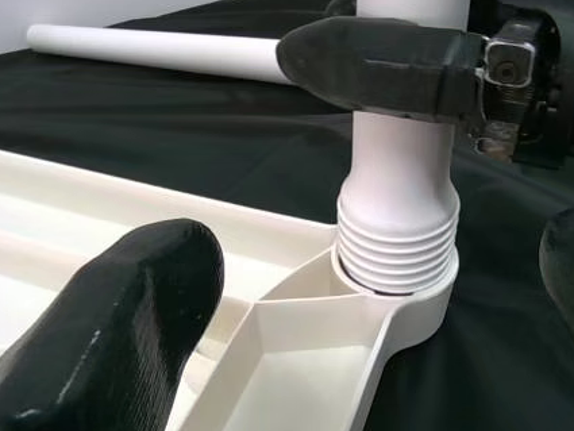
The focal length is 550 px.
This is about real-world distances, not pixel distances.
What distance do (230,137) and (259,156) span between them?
0.04m

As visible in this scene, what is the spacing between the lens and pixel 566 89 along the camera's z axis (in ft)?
0.41

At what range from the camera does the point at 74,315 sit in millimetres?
68

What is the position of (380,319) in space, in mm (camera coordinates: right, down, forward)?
(34, 38, 196)

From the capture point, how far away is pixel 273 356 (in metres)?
0.21

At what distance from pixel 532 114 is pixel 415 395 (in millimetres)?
122

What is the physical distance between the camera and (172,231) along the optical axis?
0.09 meters

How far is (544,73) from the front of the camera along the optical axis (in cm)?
12.6

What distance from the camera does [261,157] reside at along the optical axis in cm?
36.1

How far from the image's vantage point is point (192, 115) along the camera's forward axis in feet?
1.41

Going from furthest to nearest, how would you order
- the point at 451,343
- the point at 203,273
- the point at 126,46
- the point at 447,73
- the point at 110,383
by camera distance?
the point at 126,46 → the point at 451,343 → the point at 447,73 → the point at 203,273 → the point at 110,383

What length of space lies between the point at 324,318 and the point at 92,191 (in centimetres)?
15.8

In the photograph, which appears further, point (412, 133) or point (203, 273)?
point (412, 133)

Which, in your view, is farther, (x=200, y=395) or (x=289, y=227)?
(x=289, y=227)

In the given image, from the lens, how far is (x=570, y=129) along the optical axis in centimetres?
13.1

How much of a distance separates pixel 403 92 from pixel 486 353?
0.438 ft

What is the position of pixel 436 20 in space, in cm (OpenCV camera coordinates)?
(4.0, -5.1, 13.8)

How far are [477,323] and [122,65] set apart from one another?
41.9 cm

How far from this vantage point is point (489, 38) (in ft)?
0.41

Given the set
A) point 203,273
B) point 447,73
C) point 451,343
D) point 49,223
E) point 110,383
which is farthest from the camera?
point 49,223

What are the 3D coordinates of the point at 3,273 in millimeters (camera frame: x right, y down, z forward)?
(-142, 29, 287)

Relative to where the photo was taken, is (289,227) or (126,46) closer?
(289,227)

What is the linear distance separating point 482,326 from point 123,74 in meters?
0.40
